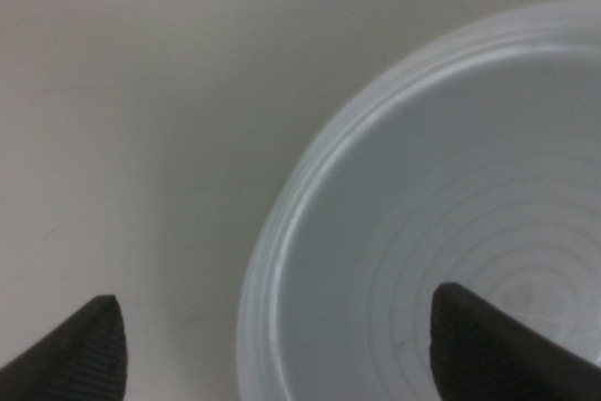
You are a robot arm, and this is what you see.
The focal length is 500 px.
TCP correction for the white bowl seen at [454, 185] (cm) ... right 5.2; up 1.9
the white bowl seen at [454, 185] ahead of fingertips along the approach axis (cm) ... 4.2
